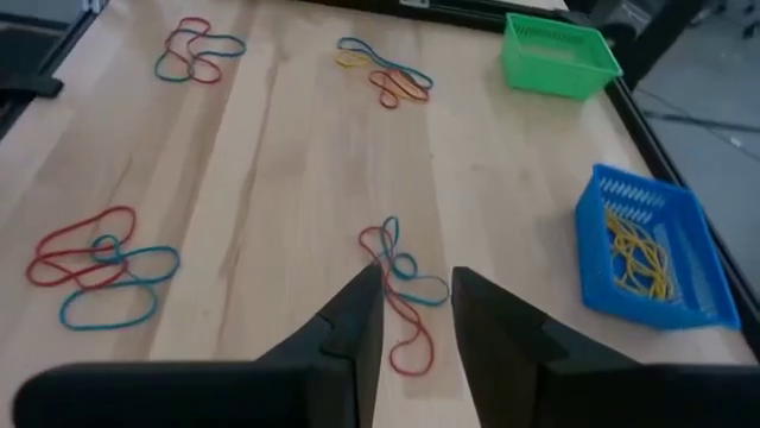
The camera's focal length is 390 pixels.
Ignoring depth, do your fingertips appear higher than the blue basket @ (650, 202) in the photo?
no
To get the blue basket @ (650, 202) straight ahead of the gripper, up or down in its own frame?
down
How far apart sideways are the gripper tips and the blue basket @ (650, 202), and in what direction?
0.280 metres right
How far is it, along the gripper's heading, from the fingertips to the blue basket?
0.297 metres
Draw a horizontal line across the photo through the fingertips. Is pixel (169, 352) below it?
yes
